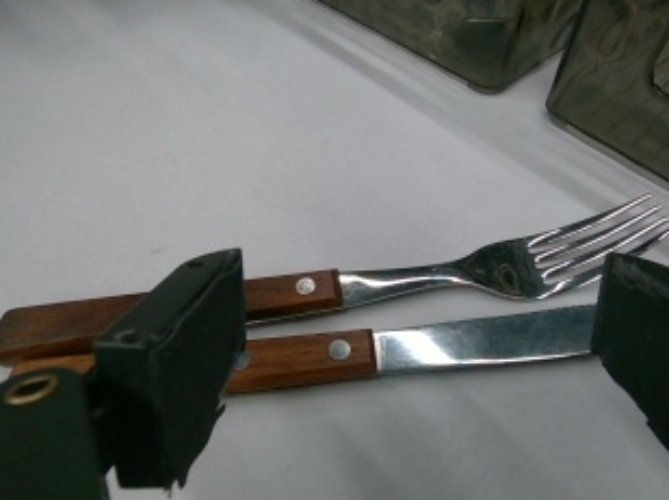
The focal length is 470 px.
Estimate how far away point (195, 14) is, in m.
0.265
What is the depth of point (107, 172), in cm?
18.5
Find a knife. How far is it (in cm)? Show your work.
Location: (286, 362)
Edge pixels: (409, 327), (413, 370)
Apparent size = √((413 - 409)² + (370 - 327)²) = 43 px
Physical size ≈ 1.2 cm
Distance from the camera = focal length · physical size / apparent size = 470 · 1.2 / 43 = 13.1 cm
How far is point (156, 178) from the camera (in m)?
0.183
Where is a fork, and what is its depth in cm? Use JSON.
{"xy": [529, 267], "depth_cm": 15.4}
